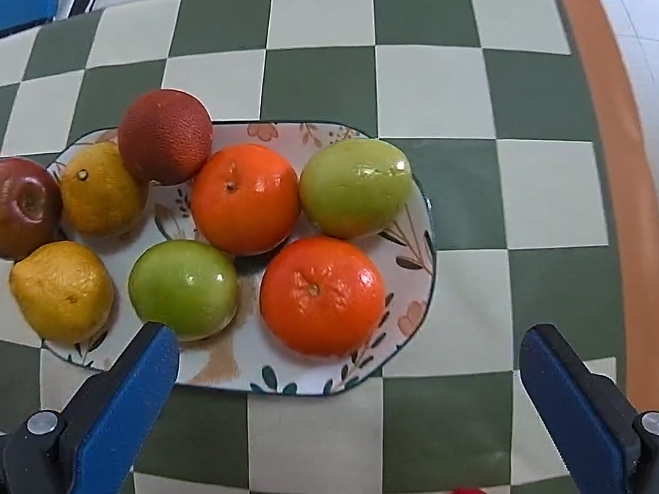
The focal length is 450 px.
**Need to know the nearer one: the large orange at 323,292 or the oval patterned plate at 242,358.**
large orange

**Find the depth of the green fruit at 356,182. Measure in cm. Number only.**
22.1

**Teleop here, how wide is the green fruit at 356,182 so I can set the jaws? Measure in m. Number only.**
0.058

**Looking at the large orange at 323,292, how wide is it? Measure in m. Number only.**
0.061

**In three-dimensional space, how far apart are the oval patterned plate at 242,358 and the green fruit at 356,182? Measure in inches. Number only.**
4.6

